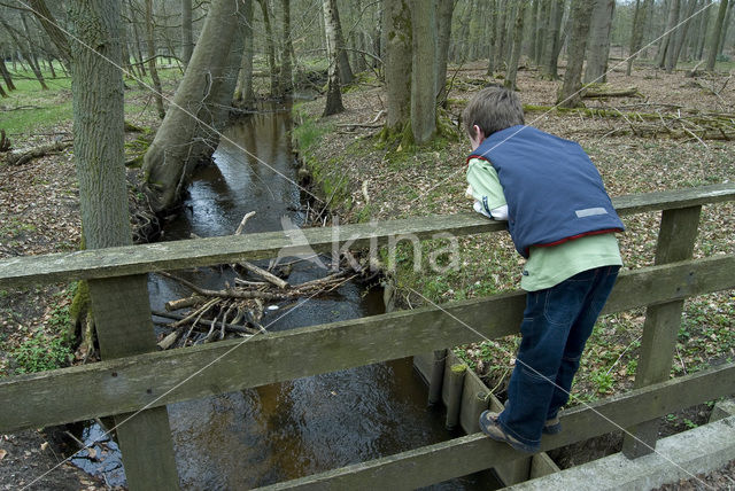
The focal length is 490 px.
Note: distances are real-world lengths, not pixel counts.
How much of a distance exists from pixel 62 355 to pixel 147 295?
4347 mm

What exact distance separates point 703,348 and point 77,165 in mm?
6156

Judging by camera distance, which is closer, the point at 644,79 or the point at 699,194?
the point at 699,194

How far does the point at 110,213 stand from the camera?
203 inches

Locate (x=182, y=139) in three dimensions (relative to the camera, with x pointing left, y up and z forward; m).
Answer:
(4.09, 2.34, 10.77)

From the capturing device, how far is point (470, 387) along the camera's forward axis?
15.8 ft

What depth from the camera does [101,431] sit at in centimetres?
495

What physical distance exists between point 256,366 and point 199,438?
3.73 meters

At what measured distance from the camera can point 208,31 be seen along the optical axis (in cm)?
983

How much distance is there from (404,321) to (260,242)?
69cm

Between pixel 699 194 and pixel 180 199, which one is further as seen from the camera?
pixel 180 199

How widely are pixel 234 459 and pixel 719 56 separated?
5123cm

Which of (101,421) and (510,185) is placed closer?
(510,185)

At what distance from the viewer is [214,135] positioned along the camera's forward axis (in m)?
12.5

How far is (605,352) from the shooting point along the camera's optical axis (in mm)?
4555

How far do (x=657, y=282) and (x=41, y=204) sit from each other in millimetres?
9454

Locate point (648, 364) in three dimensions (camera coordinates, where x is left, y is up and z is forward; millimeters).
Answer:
(-1546, -654, 2686)

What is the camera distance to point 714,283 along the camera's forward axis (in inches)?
104

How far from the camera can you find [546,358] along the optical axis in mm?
2117

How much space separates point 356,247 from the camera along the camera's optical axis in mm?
1952

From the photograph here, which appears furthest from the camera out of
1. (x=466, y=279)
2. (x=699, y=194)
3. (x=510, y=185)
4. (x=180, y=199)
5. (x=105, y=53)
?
(x=180, y=199)

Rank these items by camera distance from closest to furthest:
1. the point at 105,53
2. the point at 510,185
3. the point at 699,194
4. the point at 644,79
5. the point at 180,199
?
1. the point at 510,185
2. the point at 699,194
3. the point at 105,53
4. the point at 180,199
5. the point at 644,79

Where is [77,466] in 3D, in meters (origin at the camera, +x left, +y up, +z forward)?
(2.56, -1.95, 4.30)
